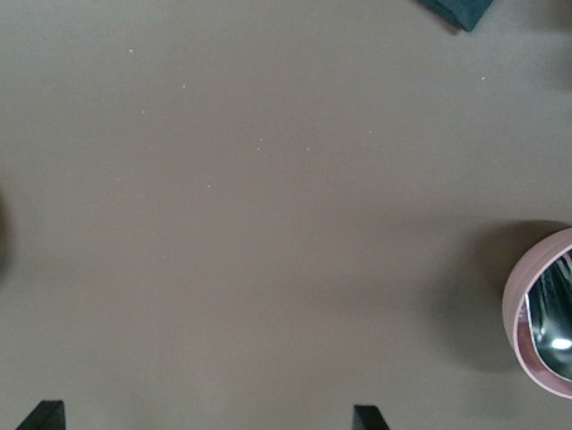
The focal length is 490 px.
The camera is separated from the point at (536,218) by 58.4 cm.
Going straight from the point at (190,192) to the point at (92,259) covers 14.8 cm.
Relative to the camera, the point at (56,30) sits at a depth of 49.9 cm.
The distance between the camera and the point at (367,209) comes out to 57.1 cm.
